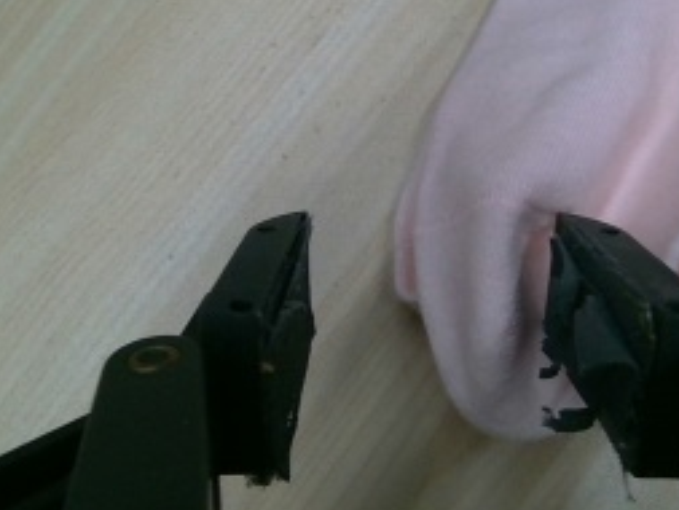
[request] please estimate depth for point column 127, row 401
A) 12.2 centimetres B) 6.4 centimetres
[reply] B
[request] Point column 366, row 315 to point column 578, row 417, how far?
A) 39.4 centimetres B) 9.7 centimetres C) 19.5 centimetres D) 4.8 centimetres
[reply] D
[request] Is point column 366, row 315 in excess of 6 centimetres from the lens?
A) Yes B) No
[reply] A
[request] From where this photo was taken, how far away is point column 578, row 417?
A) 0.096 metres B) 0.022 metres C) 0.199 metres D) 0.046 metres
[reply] A
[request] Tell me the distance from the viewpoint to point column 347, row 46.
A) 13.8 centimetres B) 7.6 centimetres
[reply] A
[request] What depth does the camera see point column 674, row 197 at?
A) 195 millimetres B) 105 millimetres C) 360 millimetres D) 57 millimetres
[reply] B
